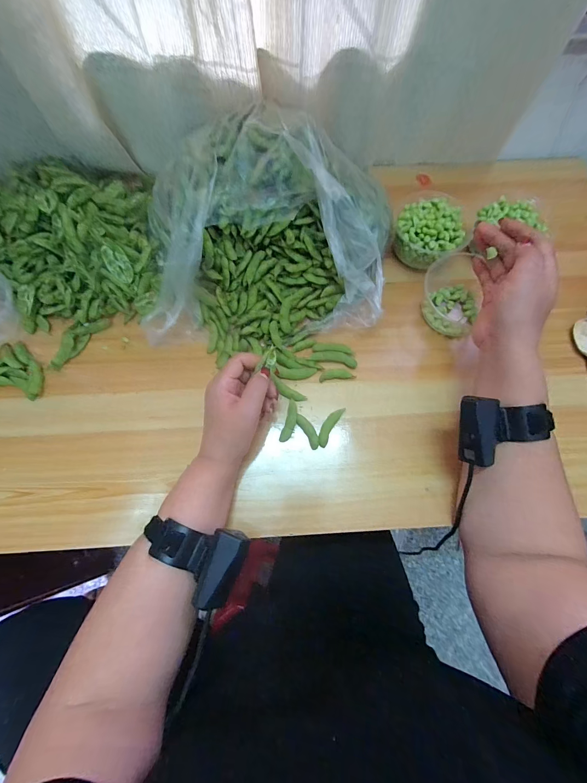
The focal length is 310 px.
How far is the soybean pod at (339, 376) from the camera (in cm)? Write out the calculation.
Edges: (318, 379), (354, 376)
Real size: about 4.9 cm
Size in pixels = sqrt((354 - 318)^2 + (379 - 376)^2) = 36 px
Depth = focal length * real size / size in pixels = 310 * 4.9 / 36 = 42.2 cm
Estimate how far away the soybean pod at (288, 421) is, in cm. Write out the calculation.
Edges: (293, 400), (282, 442)
Real size: about 5.6 cm
Size in pixels = sqrt((293 - 282)^2 + (442 - 400)^2) = 43 px
Depth = focal length * real size / size in pixels = 310 * 5.6 / 43 = 40.4 cm
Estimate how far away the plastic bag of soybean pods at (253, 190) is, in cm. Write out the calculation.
Edges: (148, 221), (391, 221)
Real size: about 32.7 cm
Size in pixels = 391 - 148 = 243 px
Depth = focal length * real size / size in pixels = 310 * 32.7 / 243 = 41.7 cm
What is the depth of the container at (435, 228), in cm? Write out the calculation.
Edges: (393, 252), (460, 207)
Real size: about 11.8 cm
Size in pixels = sqrt((460 - 393)^2 + (252 - 207)^2) = 81 px
Depth = focal length * real size / size in pixels = 310 * 11.8 / 81 = 45.2 cm
